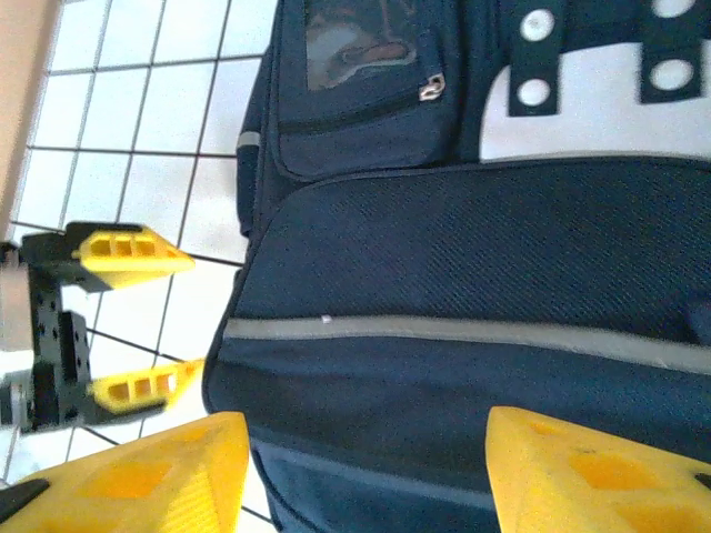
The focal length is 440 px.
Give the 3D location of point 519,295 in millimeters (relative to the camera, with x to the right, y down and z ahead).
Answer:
(64, 10, 171)

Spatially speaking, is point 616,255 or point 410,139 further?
point 410,139

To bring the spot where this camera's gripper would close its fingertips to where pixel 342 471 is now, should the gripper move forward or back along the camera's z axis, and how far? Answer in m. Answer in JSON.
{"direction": "forward", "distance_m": 0.053}

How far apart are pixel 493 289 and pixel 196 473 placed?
137 millimetres

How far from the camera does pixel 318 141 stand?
0.276 m

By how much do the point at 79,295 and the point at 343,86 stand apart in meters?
0.397

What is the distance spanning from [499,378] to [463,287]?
0.129ft

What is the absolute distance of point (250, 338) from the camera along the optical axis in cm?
21.2

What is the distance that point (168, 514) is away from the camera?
0.058m

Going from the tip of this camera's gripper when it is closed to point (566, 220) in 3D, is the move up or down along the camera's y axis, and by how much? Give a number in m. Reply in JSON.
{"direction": "up", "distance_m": 0.055}

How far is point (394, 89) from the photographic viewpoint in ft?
0.857

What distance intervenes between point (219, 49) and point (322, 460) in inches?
17.00

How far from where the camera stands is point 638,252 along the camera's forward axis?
0.165 m

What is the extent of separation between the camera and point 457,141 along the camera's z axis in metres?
0.245

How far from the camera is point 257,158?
33.9 cm

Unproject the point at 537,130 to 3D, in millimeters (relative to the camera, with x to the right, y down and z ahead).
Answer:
(93, -72, 222)

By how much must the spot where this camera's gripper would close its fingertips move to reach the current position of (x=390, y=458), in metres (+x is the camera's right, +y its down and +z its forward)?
(0.010, 0.027, 0.051)

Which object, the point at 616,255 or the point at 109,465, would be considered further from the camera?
the point at 616,255

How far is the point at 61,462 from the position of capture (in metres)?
0.470

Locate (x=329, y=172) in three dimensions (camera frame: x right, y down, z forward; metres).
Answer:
(-0.016, -0.060, 0.267)

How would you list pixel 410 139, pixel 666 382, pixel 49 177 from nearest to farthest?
pixel 666 382, pixel 410 139, pixel 49 177

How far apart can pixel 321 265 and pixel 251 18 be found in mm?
334

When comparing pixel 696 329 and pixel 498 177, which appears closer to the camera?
pixel 696 329

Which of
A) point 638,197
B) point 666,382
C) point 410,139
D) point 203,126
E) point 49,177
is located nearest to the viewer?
point 666,382

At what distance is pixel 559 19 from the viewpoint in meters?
0.217

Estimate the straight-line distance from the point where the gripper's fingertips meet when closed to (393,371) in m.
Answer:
0.084

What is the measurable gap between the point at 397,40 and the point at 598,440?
26.0 centimetres
